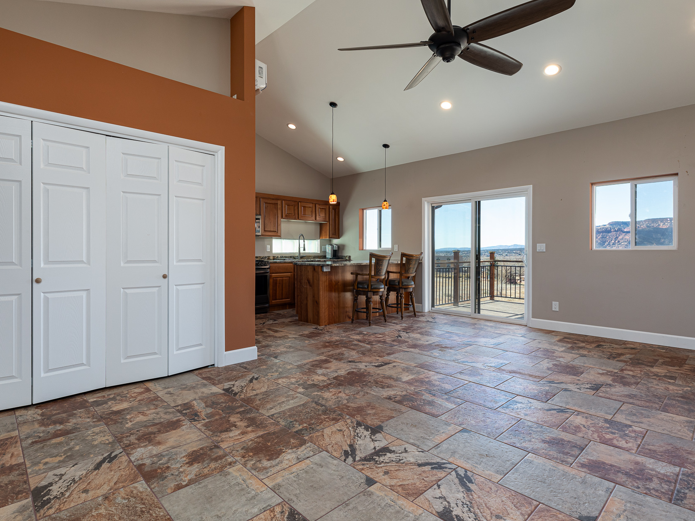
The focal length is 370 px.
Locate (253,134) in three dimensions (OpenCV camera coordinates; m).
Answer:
(-0.98, -1.32, 3.80)

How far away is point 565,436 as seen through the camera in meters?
2.25

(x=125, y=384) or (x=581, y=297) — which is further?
(x=581, y=297)

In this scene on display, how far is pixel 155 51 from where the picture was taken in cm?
370

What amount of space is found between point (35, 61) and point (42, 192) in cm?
94

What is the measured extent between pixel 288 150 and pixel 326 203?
1429 millimetres

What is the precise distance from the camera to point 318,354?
407 centimetres

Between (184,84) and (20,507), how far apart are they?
316 centimetres

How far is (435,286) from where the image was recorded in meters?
6.96

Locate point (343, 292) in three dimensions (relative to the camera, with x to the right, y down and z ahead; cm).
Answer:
(-6, 52, 599)

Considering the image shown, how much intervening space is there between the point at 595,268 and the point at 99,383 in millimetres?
5722

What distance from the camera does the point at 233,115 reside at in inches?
144

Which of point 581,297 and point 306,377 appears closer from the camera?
point 306,377

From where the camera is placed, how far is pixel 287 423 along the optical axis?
2423 mm

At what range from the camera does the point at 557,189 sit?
5.18 meters

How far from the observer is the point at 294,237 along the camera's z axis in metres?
8.16

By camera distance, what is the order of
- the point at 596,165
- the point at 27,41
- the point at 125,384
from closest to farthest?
the point at 27,41 < the point at 125,384 < the point at 596,165

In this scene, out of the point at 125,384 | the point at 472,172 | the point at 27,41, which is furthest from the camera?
the point at 472,172

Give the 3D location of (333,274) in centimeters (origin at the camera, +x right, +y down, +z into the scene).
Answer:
(-22, 21, 578)

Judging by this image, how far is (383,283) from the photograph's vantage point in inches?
233

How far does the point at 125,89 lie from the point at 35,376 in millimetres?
2320

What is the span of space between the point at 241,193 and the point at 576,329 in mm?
4757

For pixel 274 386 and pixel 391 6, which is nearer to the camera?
pixel 274 386
